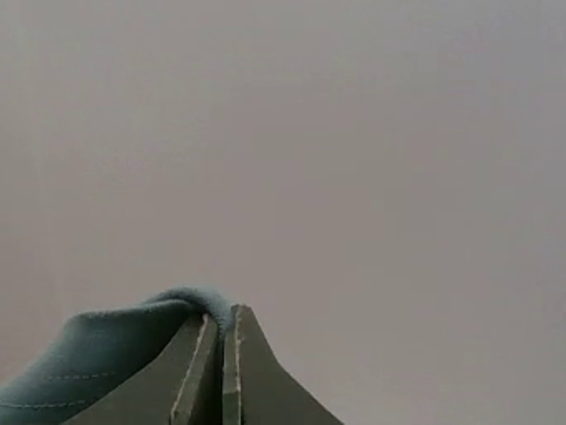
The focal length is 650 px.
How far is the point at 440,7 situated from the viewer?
2.408 ft

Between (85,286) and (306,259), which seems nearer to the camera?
(306,259)

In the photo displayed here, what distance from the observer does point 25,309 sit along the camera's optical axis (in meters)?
0.987

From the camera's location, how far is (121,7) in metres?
0.813

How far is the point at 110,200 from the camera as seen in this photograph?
0.899 m

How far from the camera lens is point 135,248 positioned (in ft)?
2.995

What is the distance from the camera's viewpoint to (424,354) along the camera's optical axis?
0.860m

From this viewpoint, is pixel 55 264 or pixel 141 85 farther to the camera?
pixel 55 264

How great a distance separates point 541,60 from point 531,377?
1.292ft

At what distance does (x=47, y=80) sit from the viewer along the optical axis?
864 millimetres

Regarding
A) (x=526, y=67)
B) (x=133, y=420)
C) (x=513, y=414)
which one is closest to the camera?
(x=133, y=420)

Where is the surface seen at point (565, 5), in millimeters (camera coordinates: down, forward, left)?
(-216, 707, -296)

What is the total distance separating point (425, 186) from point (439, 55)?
15.3 centimetres

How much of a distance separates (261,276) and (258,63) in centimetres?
27.9

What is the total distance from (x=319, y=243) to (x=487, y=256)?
0.680 feet

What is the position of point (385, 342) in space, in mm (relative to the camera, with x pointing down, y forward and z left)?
(175, 868, -137)

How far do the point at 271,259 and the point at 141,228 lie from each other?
7.41 inches

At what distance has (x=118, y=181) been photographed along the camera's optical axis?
2.911 ft

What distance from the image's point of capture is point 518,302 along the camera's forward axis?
0.812m

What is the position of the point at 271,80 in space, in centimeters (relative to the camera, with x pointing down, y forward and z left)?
(-15.9, 80.0, 1.5)

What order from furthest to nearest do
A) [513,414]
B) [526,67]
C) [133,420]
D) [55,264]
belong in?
[55,264] → [513,414] → [526,67] → [133,420]

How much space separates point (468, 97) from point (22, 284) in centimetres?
69.2

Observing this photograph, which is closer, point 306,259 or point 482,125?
point 482,125
